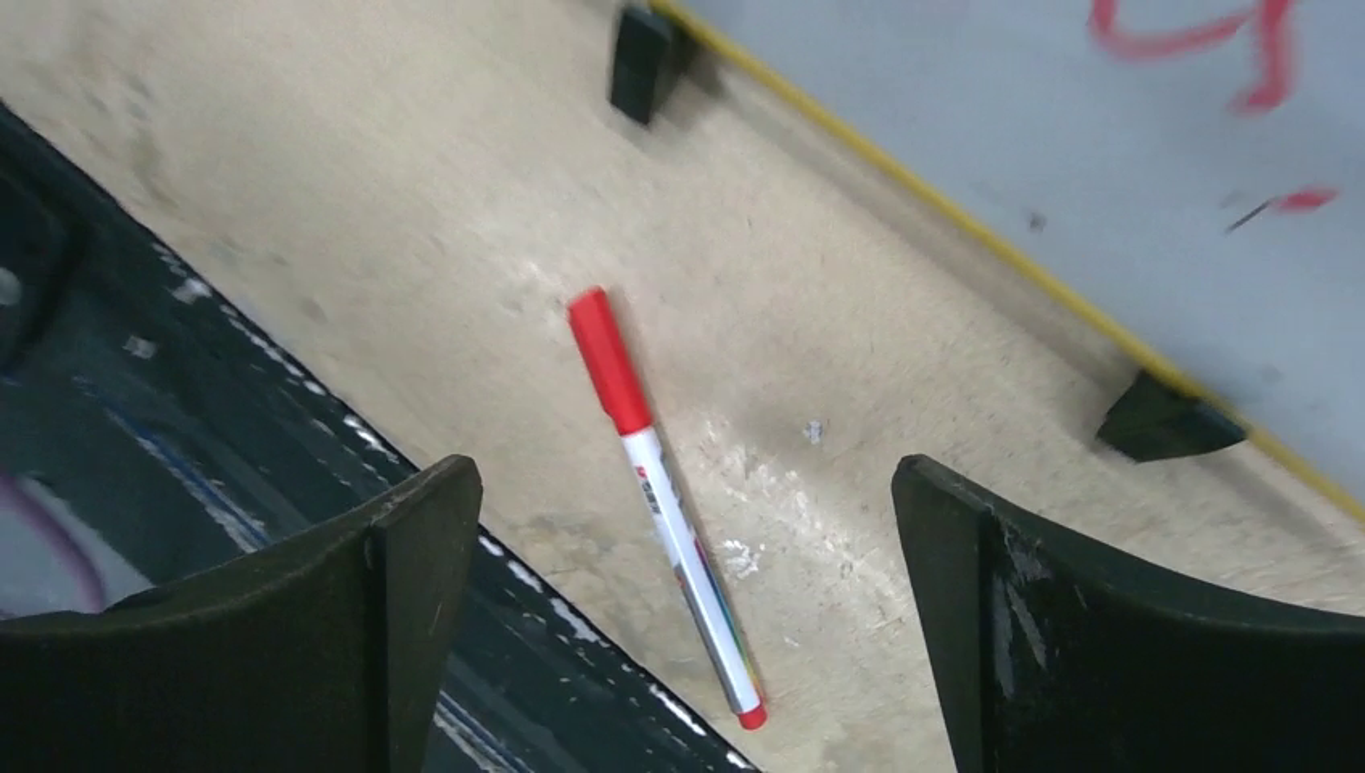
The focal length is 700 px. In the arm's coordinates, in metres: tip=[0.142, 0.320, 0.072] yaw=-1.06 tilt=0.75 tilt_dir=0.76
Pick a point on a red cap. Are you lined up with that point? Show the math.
Red cap: at (594, 329)
Spot straight below the gripper: (733, 467)
Error right in the picture ≈ -0.038 m
Error up in the picture ≈ 0.040 m
Picture right, in the arm's axes = (cos(yaw), sin(yaw)) = (cos(-1.06), sin(-1.06)) = (0.489, -0.872)
Picture up, in the arm's axes = (-sin(yaw), cos(yaw)) = (0.872, 0.489)
Move = error right × picture right + error up × picture up = -0.038 × (0.489, -0.872) + 0.040 × (0.872, 0.489) = (0.016, 0.053) m
Goal = tip + move = (0.142, 0.320) + (0.016, 0.053) = (0.158, 0.373) m
Distance to move = √(0.016² + 0.053²) = 0.055 m
Lined up (within 0.02 m)? 0.055 ≥ 0.02, so no
